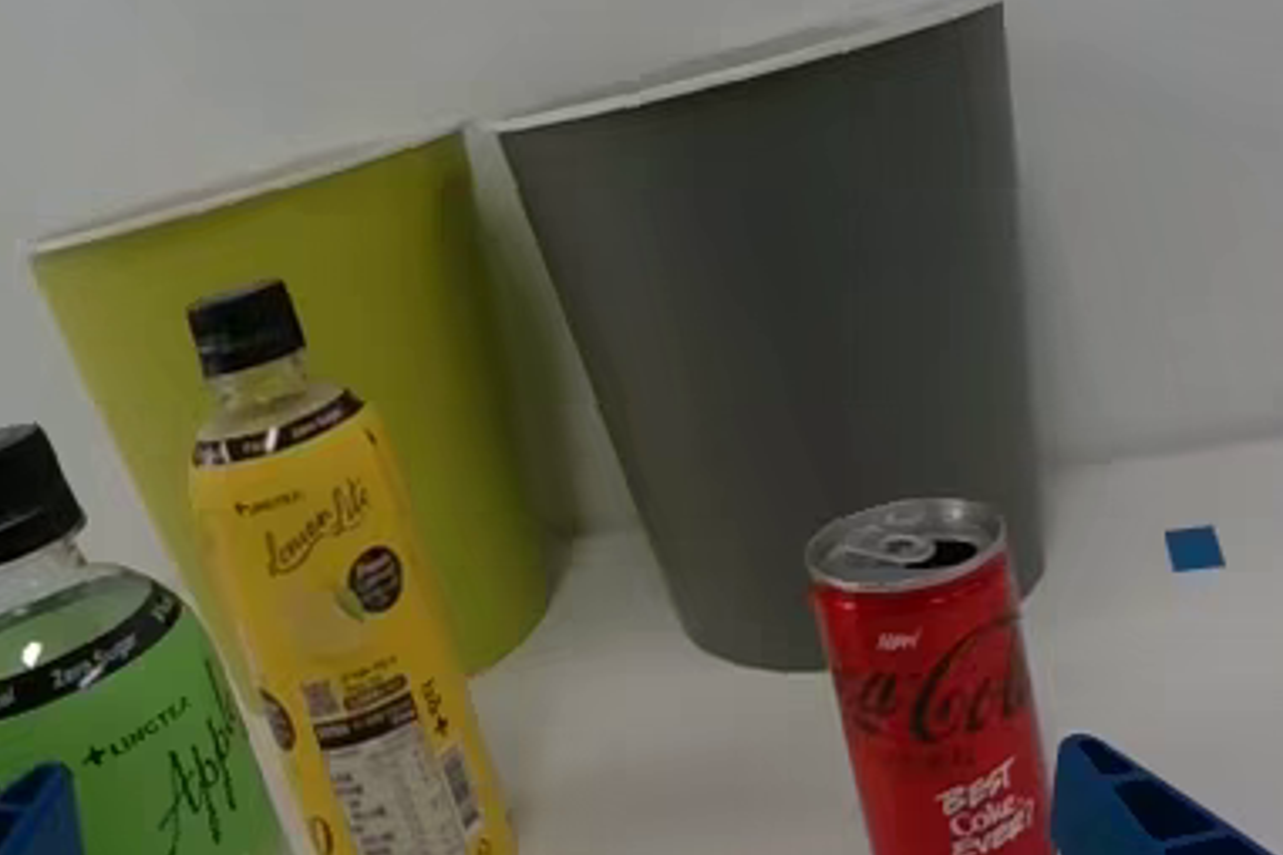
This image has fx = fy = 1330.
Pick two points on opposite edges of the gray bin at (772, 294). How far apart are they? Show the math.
Actual span ~ 16.5 cm
Opposite edges: (605, 409), (1021, 283)
Apparent span = sqrt((1021 - 605)**2 + (409 - 283)**2) = 435 px
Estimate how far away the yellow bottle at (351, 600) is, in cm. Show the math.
Actual span ~ 5.8 cm
Opposite edges: (245, 635), (428, 576)
Apparent span = sqrt((428 - 245)**2 + (635 - 576)**2) = 192 px
Depth = focal length * actual span / apparent span = 1330 * 5.8 / 192 = 40.2 cm
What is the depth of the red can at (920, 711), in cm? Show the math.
Actual span ~ 5.0 cm
Opposite edges: (844, 726), (1029, 691)
Apparent span = sqrt((1029 - 844)**2 + (726 - 691)**2) = 188 px
Depth = focal length * actual span / apparent span = 1330 * 5.0 / 188 = 35.4 cm
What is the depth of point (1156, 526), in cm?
55.5
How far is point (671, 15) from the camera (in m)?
0.613
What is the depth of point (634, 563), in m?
0.655
